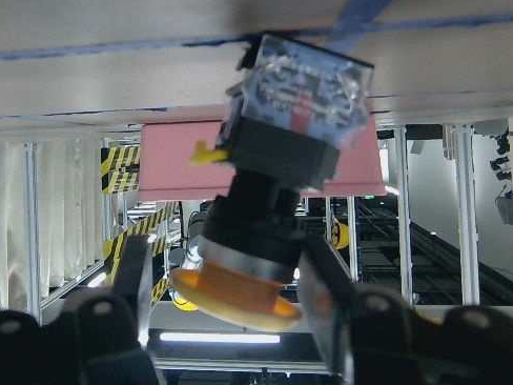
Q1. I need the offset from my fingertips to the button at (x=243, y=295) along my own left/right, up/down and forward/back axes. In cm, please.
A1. 0.4 cm to the right / 0.2 cm down / 2.4 cm back.

